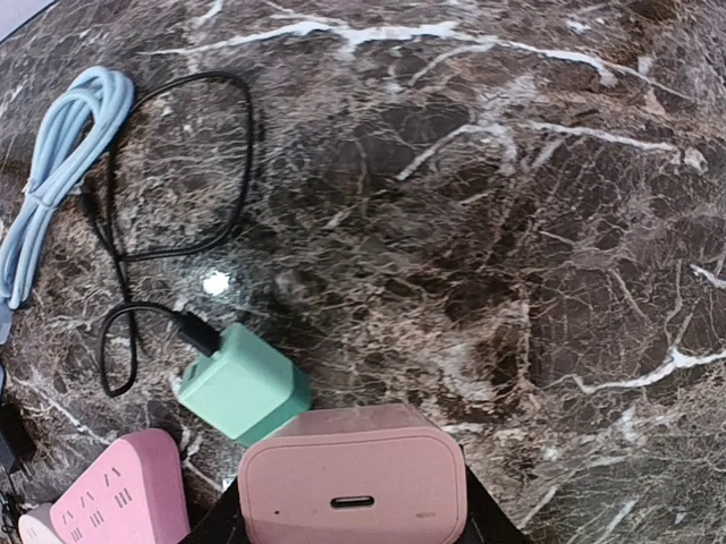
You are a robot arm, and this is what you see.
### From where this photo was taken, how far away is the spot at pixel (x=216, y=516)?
roughly 7.0 cm

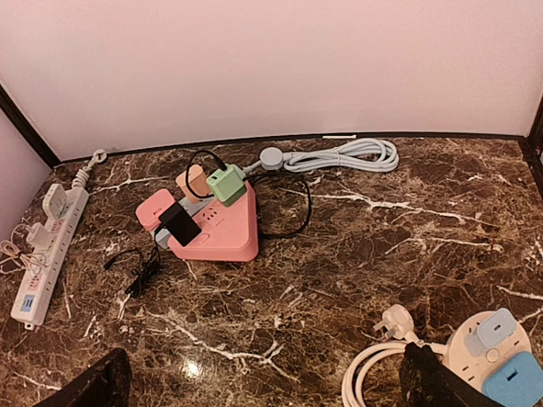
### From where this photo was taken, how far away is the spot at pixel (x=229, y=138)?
roughly 62.2 cm

